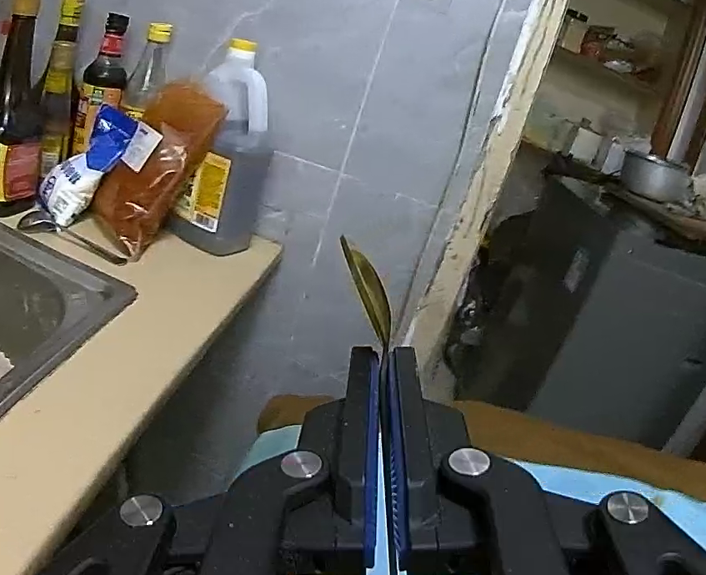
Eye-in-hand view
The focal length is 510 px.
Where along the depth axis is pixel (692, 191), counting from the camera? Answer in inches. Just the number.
49.9
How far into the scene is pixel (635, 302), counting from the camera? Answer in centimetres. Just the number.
102.2
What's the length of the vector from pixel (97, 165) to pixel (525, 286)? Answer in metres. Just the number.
1.191
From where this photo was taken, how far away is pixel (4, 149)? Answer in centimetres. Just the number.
46.9
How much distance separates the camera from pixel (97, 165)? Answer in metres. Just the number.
0.545
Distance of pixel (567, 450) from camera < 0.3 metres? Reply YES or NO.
NO
